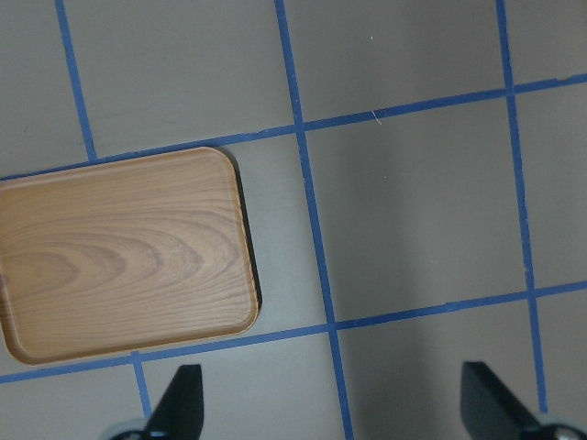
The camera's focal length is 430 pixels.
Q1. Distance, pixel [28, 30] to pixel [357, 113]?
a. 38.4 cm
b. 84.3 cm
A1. a. 38.4 cm

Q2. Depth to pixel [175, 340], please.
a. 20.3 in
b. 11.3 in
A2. a. 20.3 in

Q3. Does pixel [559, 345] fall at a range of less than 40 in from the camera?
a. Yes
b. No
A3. a. Yes

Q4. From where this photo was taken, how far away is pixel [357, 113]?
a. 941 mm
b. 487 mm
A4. b. 487 mm

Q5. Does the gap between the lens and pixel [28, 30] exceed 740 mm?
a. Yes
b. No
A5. b. No

